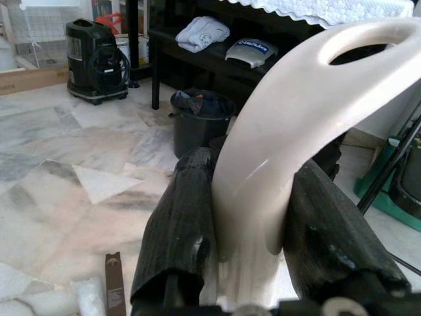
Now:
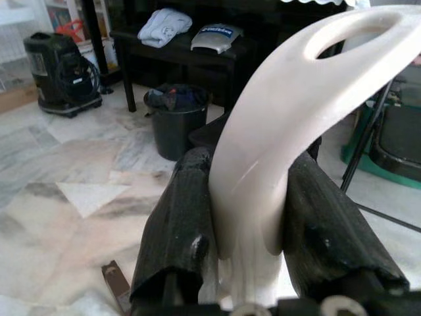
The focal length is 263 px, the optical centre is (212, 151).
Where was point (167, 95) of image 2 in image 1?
[193, 99]
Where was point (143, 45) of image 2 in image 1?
[179, 48]
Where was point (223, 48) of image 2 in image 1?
[256, 63]
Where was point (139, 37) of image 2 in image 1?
[176, 39]
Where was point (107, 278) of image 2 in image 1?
[107, 267]
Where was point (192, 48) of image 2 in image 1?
[226, 58]
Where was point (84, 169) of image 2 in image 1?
[101, 156]
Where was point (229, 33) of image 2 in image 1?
[265, 50]
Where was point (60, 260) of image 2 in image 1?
[65, 241]
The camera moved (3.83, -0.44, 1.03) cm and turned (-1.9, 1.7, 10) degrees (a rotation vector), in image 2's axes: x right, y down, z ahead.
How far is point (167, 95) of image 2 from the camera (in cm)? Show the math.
Match in image 1: (193, 99)
Lens distortion: small
With the camera's turn undone = (193, 99) rotated by (1.9, -1.7, -10) degrees = (175, 95)
Shift in x = 175 - 167 = 8 px, too small to triangulate
Depth ≈ 111.1 cm
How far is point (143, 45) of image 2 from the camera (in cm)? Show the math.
Match in image 1: (179, 48)
Lens distortion: small
With the camera's turn undone = (179, 48) rotated by (1.9, -1.7, -10) degrees = (152, 45)
Shift in x = 152 - 143 = 9 px, too small to triangulate
Depth ≈ 123.2 cm
